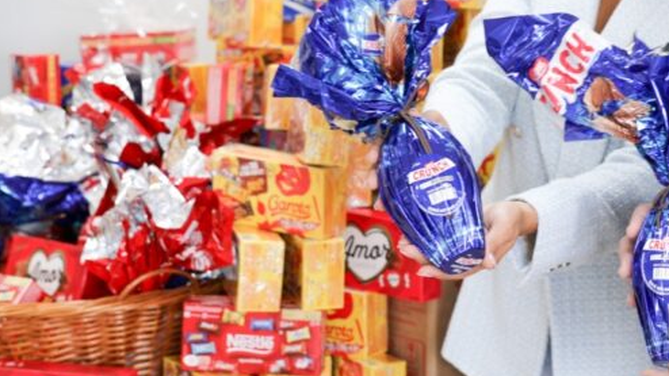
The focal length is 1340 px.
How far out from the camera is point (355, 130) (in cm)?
166

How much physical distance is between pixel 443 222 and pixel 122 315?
642mm

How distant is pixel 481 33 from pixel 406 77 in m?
0.45

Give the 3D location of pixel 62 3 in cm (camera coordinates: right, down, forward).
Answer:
(-66, -45, 327)

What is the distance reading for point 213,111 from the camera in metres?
2.48

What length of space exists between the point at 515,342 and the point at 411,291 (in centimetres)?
18

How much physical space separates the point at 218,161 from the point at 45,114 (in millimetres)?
459

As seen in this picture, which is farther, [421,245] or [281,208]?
[281,208]

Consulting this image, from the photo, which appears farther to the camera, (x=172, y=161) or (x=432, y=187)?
(x=172, y=161)

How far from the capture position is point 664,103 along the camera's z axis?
57.5 inches

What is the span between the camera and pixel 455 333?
6.74 ft

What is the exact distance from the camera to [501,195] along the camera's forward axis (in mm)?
2043

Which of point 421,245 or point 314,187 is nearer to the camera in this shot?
point 421,245

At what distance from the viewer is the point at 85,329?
6.54 feet

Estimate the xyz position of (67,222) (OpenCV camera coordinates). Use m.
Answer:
(-0.45, 0.06, 2.31)

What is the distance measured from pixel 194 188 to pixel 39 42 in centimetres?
147

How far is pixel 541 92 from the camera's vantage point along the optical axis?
1558mm

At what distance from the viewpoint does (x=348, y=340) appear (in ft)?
6.83

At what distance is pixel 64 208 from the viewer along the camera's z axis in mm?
2277

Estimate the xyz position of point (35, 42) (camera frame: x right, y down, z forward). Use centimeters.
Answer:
(-74, -36, 337)

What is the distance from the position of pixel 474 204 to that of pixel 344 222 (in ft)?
1.57
